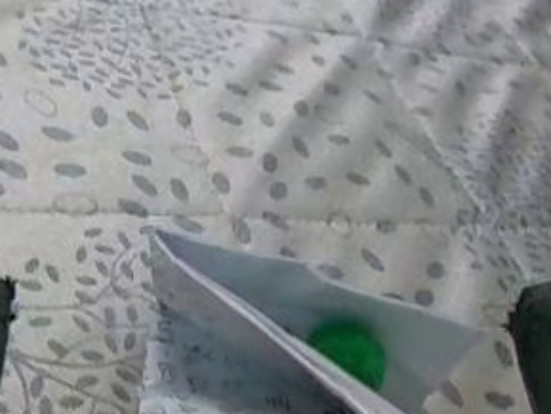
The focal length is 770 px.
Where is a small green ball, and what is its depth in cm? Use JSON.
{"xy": [347, 344], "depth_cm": 17.0}
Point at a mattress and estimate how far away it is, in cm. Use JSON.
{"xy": [454, 58], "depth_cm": 33.0}
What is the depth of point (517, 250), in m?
0.25
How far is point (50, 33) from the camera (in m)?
0.24
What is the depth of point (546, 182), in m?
0.29
